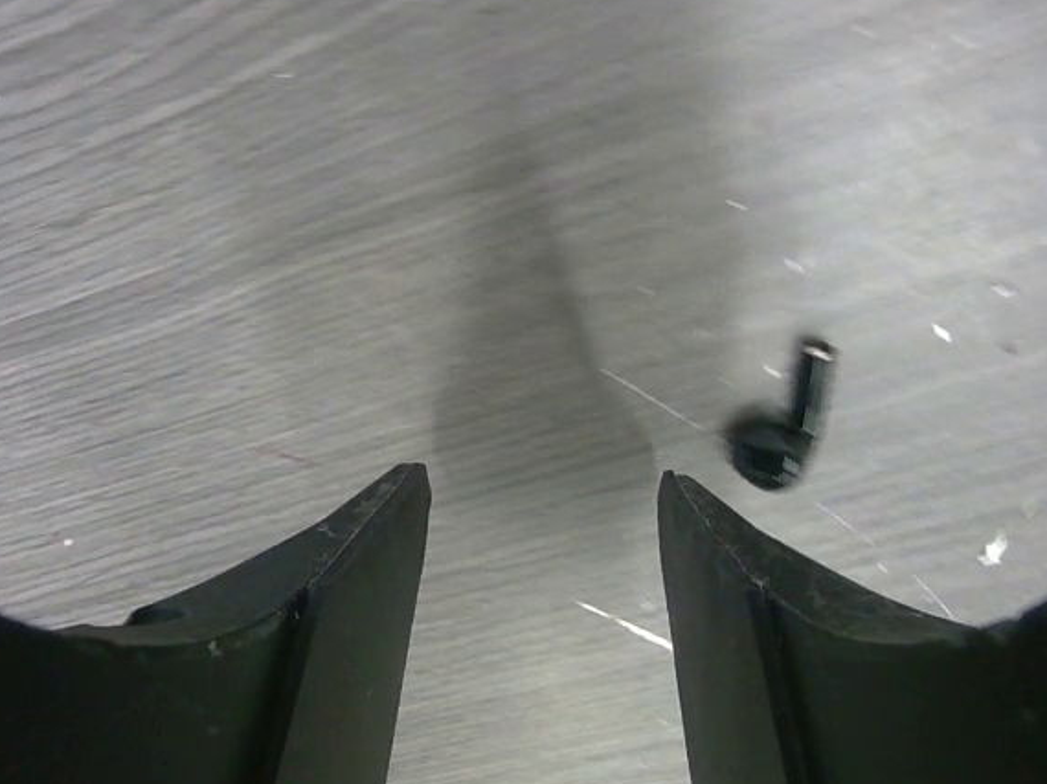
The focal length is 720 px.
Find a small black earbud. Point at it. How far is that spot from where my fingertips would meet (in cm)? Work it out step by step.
Where the fingertips would meet: at (538, 483), depth ≈ 14.9 cm
Small black earbud: at (772, 445), depth ≈ 15.1 cm
Forward = object depth - fingertip depth = 15.1 - 14.9 = 0.2 cm
Right of the fingertips ≈ 4.9 cm
Down from the fingertips ≈ -0.8 cm
Total distance = √(forward² + right² + down²) = √(0.2² + 4.9² + (-0.8)²) = 5.0 cm
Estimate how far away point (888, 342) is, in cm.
14.7
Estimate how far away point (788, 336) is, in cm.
14.7
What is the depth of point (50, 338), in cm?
15.6
